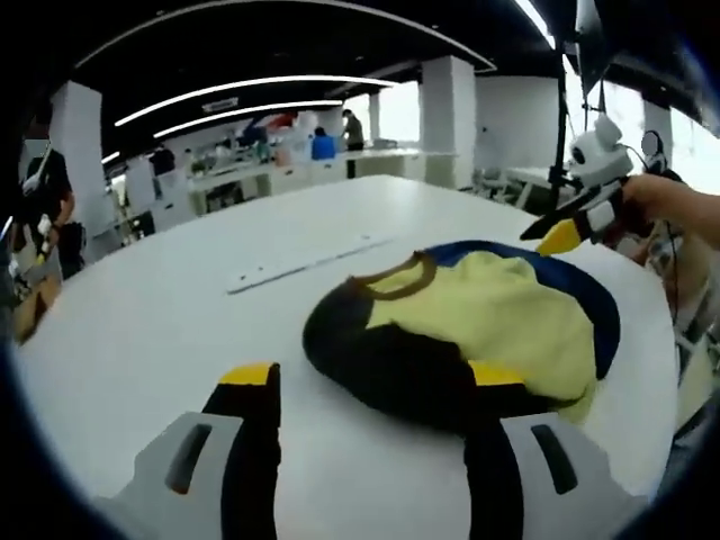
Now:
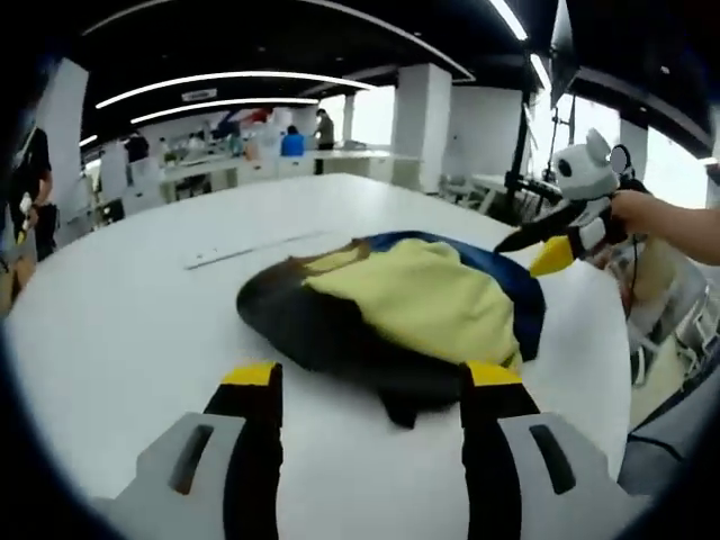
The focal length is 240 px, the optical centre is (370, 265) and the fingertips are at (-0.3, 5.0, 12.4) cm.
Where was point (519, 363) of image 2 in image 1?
[594, 388]
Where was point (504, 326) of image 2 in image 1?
[589, 353]
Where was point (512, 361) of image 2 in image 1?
[589, 386]
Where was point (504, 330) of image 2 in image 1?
[589, 357]
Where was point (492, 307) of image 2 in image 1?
[579, 333]
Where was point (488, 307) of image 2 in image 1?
[576, 334]
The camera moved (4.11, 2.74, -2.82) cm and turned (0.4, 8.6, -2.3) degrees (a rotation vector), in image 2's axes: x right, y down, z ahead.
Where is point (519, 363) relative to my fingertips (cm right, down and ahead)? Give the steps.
In image 1: (594, 388)
Lens distortion: too large to triangulate
Depth by eye ≈ 18.7 cm
Right of the camera ≈ 14.6 cm
Down from the camera ≈ 9.6 cm
From the fingertips = (right, down, depth) - fingertips = (14.6, 9.6, 18.7) - (-0.3, 5.0, 12.4) = (14.9, 4.6, 6.3) cm
Between the fingers? no
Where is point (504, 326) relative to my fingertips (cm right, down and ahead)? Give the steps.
In image 1: (589, 353)
Lens distortion: too large to triangulate
Depth by eye ≈ 17.4 cm
Right of the camera ≈ 11.3 cm
Down from the camera ≈ 5.1 cm
From the fingertips = (right, down, depth) - fingertips = (11.3, 5.1, 17.4) - (-0.3, 5.0, 12.4) = (11.6, 0.1, 5.0) cm
Between the fingers? no
